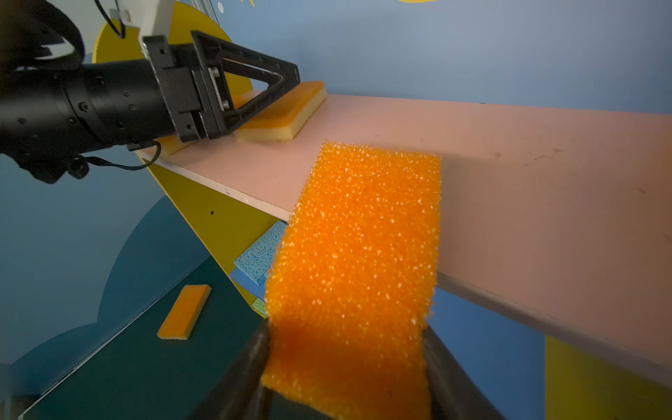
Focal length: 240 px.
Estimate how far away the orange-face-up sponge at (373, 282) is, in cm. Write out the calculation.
Real span: about 6.2 cm
Edge pixels: (269, 277), (434, 285)
Span in the image = sqrt((434 - 269)^2 + (285 - 277)^2) = 165 px
Depth = focal length * real span / span in the image = 240 * 6.2 / 165 = 9.0 cm
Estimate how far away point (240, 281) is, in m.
0.448
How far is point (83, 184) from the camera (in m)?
0.504
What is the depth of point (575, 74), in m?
0.245
